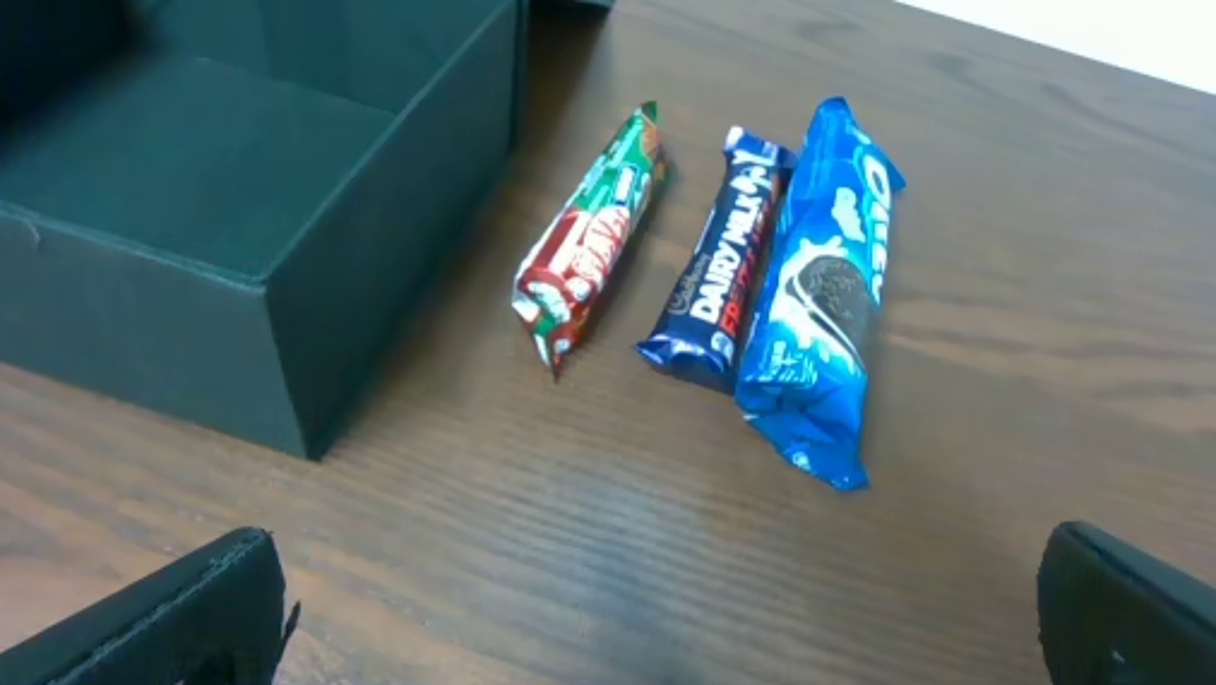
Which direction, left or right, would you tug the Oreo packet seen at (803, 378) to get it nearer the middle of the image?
Left.
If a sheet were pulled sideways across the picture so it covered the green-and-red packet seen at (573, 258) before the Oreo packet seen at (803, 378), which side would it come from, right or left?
Left.
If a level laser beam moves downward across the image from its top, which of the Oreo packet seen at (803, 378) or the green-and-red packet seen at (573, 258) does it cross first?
The green-and-red packet.
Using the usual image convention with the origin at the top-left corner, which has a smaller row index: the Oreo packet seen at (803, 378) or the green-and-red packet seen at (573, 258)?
The green-and-red packet.
